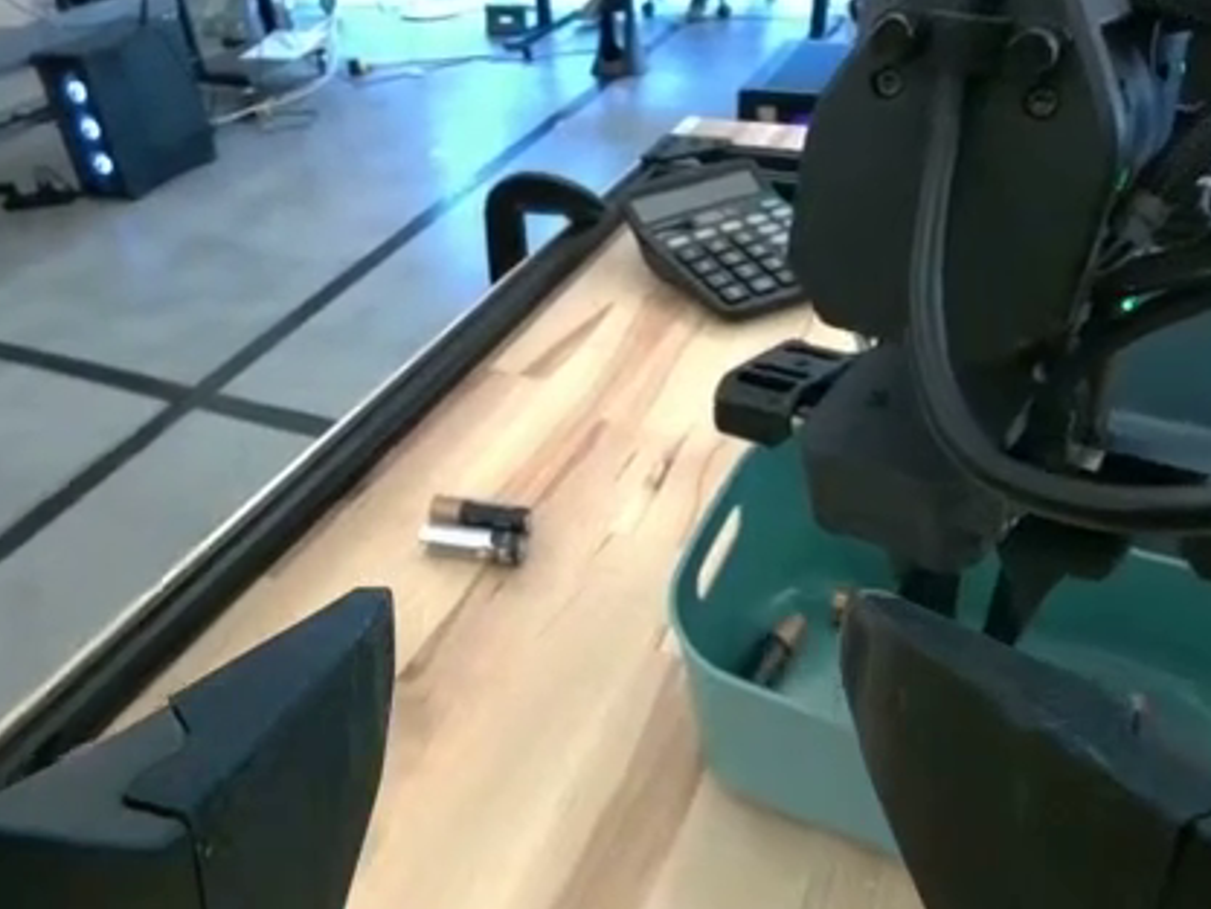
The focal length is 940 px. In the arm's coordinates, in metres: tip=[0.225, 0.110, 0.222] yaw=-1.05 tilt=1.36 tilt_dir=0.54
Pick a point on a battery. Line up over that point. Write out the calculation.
Battery: pixel (466, 541)
Where the gripper would land: below the image
Offset right in the image: about -0.067 m
Offset up in the image: about 0.271 m
Image right, in the arm's axes = (cos(yaw), sin(yaw)) = (cos(-1.05), sin(-1.05)) = (0.498, -0.867)
Image up, in the arm's axes = (-sin(yaw), cos(yaw)) = (0.867, 0.498)
Move = offset right * image right + offset up * image up = -0.067 * (0.498, -0.867) + 0.271 * (0.867, 0.498) = (0.202, 0.193) m
New position = tip + move = (0.225, 0.110) + (0.202, 0.193) = (0.427, 0.303) m
Distance to move = sqrt(0.202^2 + 0.193^2) = 0.279 m
Lined up before moving (within 0.02 m)? 0.279 >= 0.02, so no
